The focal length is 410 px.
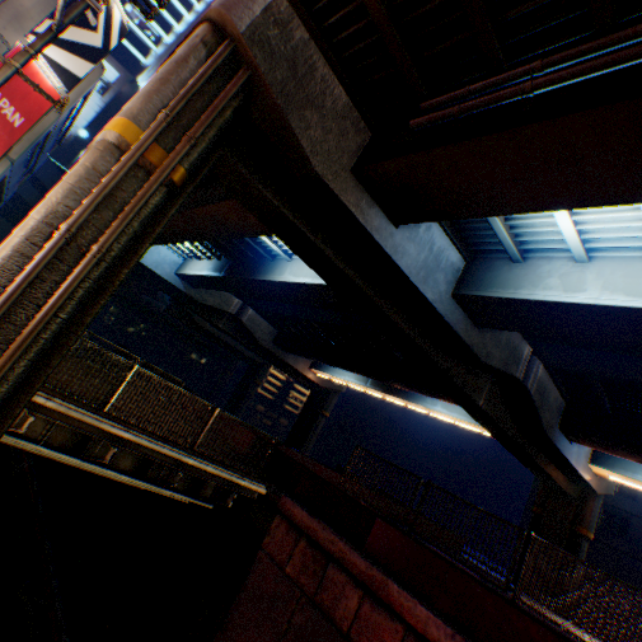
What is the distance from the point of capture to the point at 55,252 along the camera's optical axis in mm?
6632

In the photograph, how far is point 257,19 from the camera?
7.82m

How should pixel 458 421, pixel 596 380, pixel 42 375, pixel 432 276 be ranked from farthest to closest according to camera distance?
pixel 458 421, pixel 596 380, pixel 432 276, pixel 42 375

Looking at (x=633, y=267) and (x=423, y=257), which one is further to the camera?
(x=423, y=257)

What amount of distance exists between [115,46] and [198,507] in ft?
66.7

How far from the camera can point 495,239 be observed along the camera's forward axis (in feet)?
38.6

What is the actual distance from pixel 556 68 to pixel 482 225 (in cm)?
541

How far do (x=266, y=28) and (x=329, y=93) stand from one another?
1.86 metres

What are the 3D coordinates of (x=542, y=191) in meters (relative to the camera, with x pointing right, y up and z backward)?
(4.23, 2.49, -7.41)

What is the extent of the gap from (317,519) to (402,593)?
2.95m

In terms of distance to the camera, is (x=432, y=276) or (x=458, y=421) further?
(x=458, y=421)

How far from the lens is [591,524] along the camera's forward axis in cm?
2529

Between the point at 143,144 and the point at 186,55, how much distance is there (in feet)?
7.05

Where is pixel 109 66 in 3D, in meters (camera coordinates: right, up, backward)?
(-21.21, 25.80, -40.47)

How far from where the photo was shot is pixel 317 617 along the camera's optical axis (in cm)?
975

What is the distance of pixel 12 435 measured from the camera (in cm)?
1037

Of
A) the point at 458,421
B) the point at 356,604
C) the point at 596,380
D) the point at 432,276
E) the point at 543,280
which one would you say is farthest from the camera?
the point at 458,421

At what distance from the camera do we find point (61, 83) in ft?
57.0

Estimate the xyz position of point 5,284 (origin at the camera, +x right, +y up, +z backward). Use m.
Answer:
(-4.93, 0.61, -6.61)

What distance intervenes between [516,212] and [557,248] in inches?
135

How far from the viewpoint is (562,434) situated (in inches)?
775

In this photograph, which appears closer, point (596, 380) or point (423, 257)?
point (423, 257)

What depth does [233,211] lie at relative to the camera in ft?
52.2
